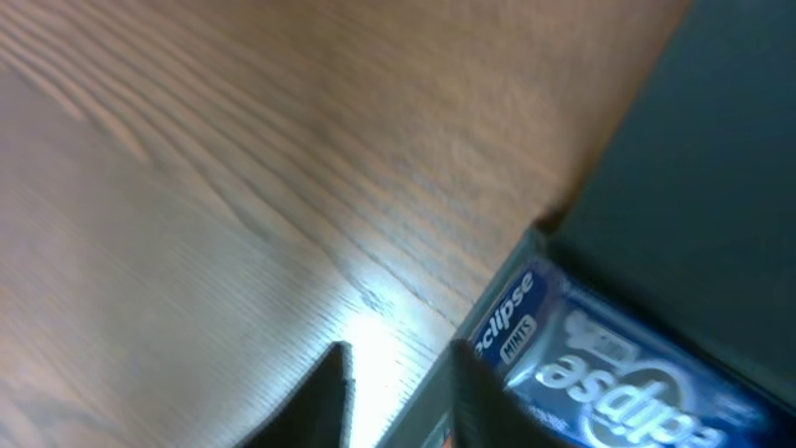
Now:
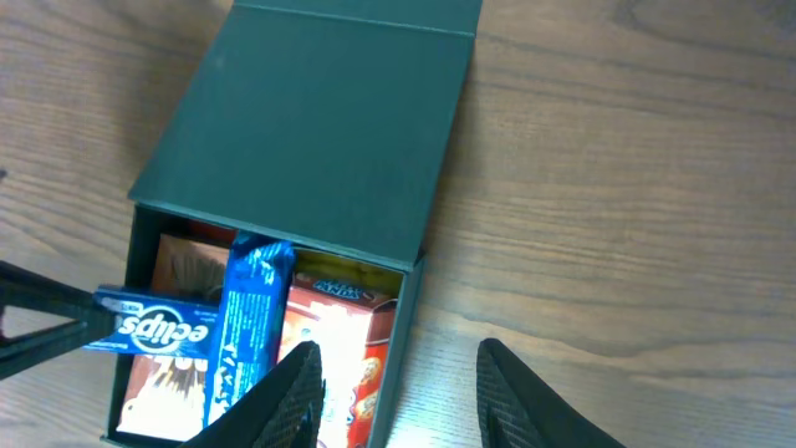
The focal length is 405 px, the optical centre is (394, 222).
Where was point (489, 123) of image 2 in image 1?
out of view
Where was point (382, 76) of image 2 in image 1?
out of view
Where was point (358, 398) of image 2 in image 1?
out of view
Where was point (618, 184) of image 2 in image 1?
out of view
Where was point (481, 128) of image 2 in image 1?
out of view
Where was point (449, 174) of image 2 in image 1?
out of view
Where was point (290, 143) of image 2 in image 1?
out of view
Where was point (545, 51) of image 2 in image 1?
out of view
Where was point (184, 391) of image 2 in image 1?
out of view
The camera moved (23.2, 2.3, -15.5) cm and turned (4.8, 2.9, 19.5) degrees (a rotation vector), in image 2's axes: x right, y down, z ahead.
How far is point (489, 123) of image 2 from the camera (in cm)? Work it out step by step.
Same point in image 1: out of view, so can't triangulate
Depth by eye ≈ 30.1 cm
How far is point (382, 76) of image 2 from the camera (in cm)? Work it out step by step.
Same point in image 1: out of view, so can't triangulate
Depth by eye ≈ 29.0 cm
